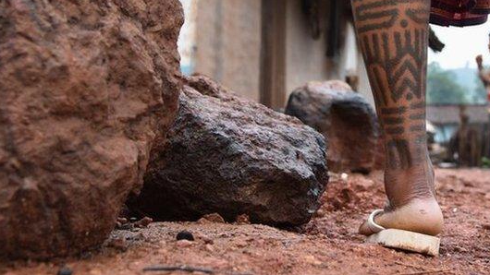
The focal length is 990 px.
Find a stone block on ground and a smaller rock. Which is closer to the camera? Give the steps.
Stone block on ground: pixel (233, 161), depth ≈ 148.0 cm
Smaller rock: pixel (340, 124), depth ≈ 290.9 cm
Compare the depths: 148.0 < 290.9
Answer: stone block on ground
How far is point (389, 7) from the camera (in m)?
1.29
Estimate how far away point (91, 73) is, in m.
1.08
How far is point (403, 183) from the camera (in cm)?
128.3
